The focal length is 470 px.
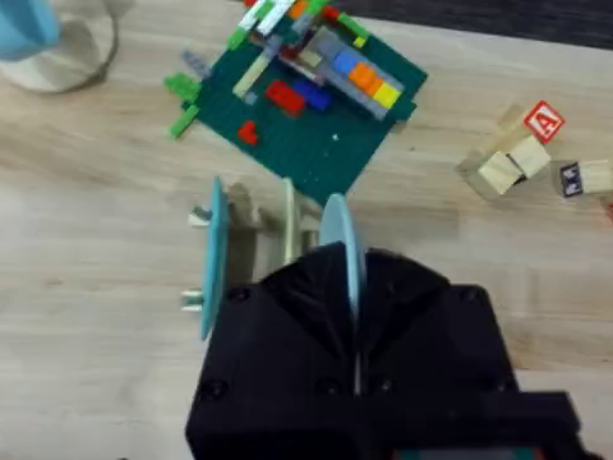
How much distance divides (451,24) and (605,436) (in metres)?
1.238

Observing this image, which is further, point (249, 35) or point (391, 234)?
point (391, 234)

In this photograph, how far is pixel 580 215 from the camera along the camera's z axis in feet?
1.378

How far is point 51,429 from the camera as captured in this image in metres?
0.382

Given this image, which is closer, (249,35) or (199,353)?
(249,35)

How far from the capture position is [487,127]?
0.426 metres

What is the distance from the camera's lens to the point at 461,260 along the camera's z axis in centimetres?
41.1

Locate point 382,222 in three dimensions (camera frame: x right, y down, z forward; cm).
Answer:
(6.8, -0.6, 41.2)

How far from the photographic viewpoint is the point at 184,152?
0.412 m

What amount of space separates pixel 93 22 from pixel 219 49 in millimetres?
104

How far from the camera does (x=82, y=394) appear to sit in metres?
0.386

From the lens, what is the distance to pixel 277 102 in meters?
0.398

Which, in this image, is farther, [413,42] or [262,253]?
[413,42]

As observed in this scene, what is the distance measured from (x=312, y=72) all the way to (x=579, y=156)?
0.270 metres

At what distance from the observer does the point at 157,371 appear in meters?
0.390

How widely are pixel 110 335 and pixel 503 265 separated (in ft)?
1.116

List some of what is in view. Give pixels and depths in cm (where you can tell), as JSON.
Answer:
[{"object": "cyan plate", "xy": [211, 261], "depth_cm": 30.3}, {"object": "paler blue plate", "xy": [337, 220]}]

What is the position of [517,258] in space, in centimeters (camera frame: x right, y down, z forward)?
(19.4, 2.6, 41.3)
